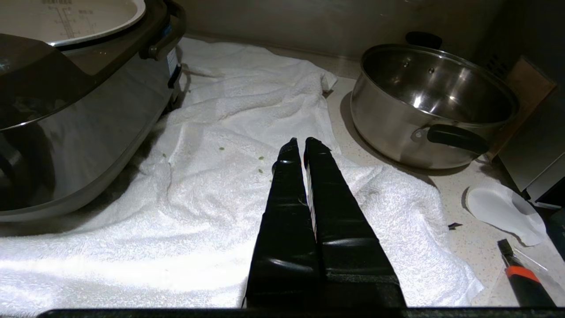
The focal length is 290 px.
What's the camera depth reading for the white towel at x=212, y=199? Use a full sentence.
The estimated depth of the white towel at x=212, y=199 from the camera is 367mm.
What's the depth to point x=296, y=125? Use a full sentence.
The range from the camera to point x=296, y=125 is 507mm.
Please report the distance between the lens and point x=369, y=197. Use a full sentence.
Point x=369, y=197 sits 328mm from the camera.
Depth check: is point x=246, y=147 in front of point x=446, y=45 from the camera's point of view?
Yes.
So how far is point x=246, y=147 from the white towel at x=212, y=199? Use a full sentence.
In the real scene, point x=246, y=147 and the white towel at x=212, y=199 are separated by 106mm, point to point.
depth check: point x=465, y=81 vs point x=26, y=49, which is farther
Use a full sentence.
Depth comparison of point x=465, y=81 and point x=26, y=49: the farther is point x=465, y=81.
